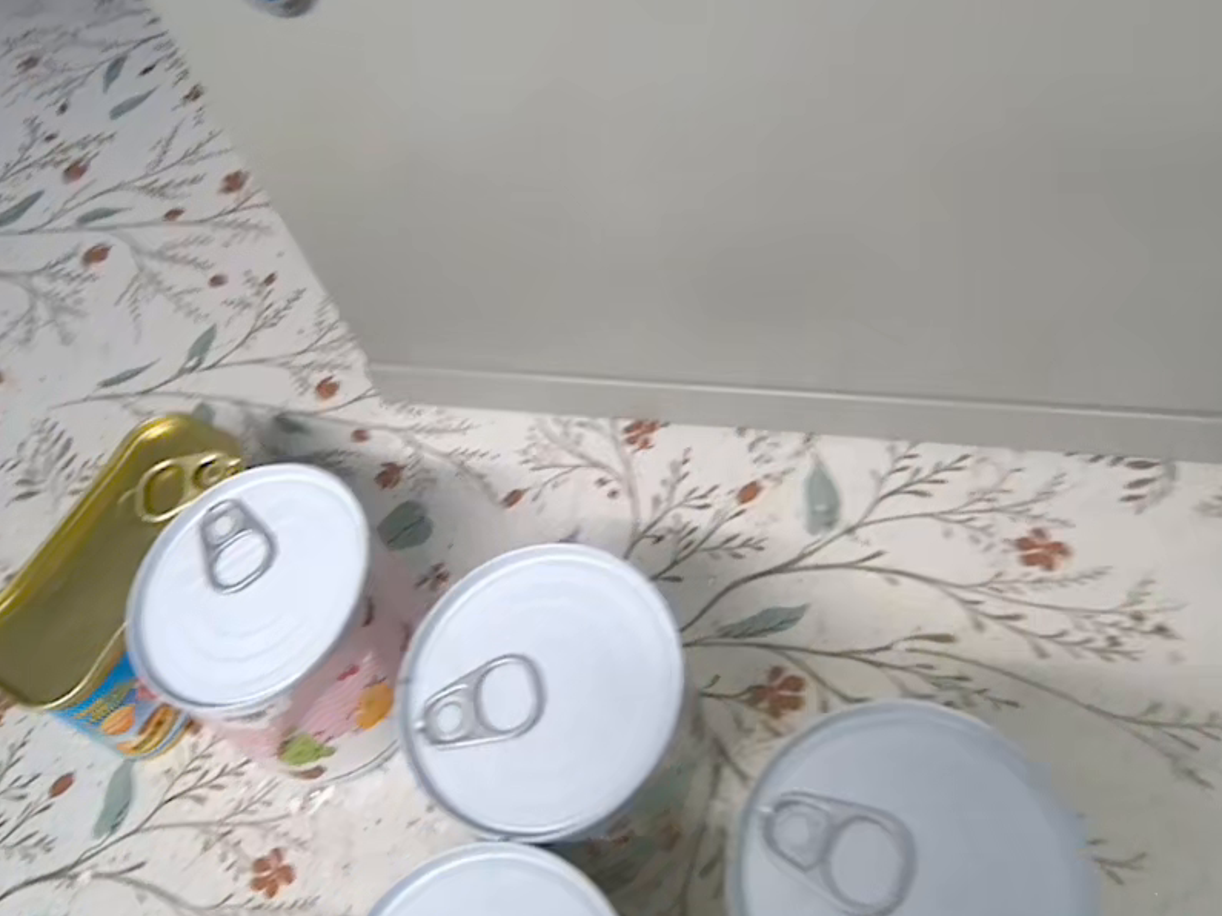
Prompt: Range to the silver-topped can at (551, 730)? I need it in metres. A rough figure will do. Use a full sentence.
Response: Relative to the camera, the silver-topped can at (551, 730) sits at a depth of 0.26 m.

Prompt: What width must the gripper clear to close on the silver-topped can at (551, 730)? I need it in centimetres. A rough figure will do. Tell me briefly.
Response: The silver-topped can at (551, 730) is approximately 7 cm in width.

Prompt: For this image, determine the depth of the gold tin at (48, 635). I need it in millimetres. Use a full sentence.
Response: The camera is separated from the gold tin at (48, 635) by 325 mm.

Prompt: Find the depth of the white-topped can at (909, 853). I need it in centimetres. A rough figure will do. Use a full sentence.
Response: The camera is separated from the white-topped can at (909, 853) by 22 cm.

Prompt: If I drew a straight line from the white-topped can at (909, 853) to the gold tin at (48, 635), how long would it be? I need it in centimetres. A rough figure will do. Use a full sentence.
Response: A straight line from the white-topped can at (909, 853) to the gold tin at (48, 635) would be 26 cm long.

